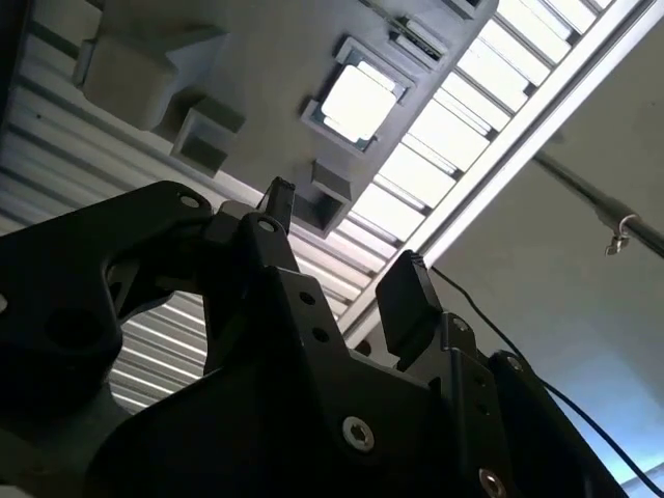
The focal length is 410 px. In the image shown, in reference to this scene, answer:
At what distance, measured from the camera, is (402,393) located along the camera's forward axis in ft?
0.261

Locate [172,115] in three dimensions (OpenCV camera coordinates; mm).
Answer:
(-118, -98, 303)

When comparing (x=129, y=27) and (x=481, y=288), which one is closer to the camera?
(x=129, y=27)

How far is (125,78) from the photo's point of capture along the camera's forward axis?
6.26 inches

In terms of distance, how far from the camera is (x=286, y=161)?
322 millimetres

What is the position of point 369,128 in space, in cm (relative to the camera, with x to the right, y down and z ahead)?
(2.8, -8.6, 29.4)

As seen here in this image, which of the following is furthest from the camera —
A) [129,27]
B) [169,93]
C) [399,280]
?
[129,27]

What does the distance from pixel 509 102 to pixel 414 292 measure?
0.240m

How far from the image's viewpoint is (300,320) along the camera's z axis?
7.8 centimetres

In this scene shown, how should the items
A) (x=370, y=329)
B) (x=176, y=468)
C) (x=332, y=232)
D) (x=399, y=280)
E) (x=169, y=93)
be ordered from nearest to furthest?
(x=176, y=468)
(x=399, y=280)
(x=169, y=93)
(x=332, y=232)
(x=370, y=329)

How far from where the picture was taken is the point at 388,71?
279 mm

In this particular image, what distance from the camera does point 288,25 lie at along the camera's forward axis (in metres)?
0.272

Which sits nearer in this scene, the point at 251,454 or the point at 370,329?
the point at 251,454

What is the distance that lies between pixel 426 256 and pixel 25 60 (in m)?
0.345

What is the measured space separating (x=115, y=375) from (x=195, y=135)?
12.01 inches

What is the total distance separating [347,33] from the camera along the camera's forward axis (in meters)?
0.275

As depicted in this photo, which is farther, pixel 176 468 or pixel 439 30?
pixel 439 30

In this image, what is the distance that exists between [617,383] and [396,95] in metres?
1.961

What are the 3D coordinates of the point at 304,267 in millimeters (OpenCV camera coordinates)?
(-25, 18, 382)

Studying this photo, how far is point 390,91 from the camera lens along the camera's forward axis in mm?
283

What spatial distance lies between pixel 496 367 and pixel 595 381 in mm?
1995

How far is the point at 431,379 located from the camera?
94 mm

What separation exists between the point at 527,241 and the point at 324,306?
1.407 meters
